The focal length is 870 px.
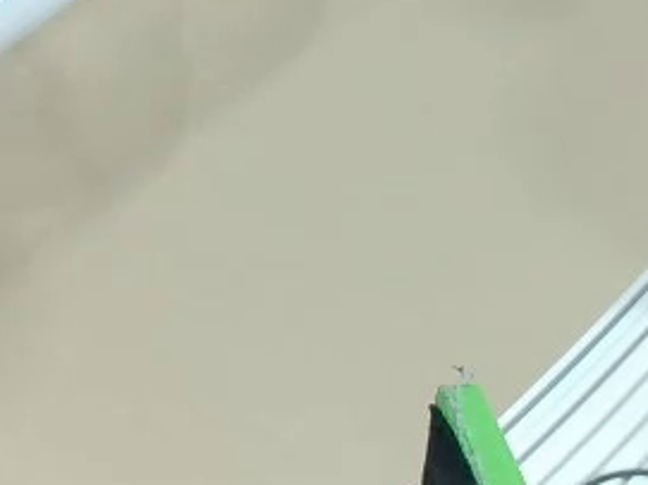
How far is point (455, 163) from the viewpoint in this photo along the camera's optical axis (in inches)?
20.39

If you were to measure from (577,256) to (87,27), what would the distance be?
0.330m

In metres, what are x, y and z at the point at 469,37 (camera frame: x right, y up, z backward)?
(0.092, 0.125, -0.522)

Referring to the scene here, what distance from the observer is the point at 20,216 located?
1.509 ft

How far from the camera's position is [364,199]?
505mm

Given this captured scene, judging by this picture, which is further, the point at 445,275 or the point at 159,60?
the point at 445,275

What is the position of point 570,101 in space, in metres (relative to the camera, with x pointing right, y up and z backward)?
(0.160, 0.088, -0.537)

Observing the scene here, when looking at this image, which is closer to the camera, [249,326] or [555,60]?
[249,326]

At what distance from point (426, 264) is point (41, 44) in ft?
0.847

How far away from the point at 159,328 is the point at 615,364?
1.367ft

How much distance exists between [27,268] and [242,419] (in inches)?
5.85

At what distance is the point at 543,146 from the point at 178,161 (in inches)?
8.94

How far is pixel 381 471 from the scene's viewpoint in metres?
0.505

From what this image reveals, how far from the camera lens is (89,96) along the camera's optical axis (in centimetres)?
46.9

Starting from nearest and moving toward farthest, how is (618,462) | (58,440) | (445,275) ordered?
(58,440)
(445,275)
(618,462)

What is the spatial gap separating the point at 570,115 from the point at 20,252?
1.136 feet

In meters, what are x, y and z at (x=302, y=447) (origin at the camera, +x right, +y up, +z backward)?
(-0.011, -0.119, -0.494)

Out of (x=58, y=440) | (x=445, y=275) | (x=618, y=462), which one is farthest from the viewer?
(x=618, y=462)

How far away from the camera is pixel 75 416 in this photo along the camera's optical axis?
0.465 m

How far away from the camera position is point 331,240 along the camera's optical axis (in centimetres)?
50.0

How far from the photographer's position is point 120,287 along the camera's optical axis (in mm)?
472

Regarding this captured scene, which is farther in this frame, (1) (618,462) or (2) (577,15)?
(1) (618,462)

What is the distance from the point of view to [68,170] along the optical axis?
1.530 feet
